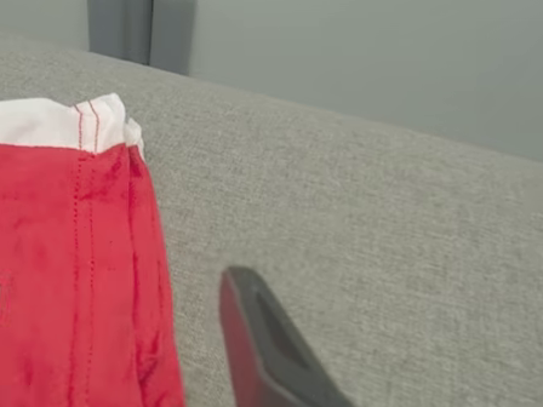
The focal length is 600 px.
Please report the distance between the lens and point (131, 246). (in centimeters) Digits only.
17.6
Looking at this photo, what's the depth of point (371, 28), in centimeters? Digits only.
55.8
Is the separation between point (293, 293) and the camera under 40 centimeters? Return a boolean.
True
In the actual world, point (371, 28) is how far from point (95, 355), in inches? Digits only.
18.4
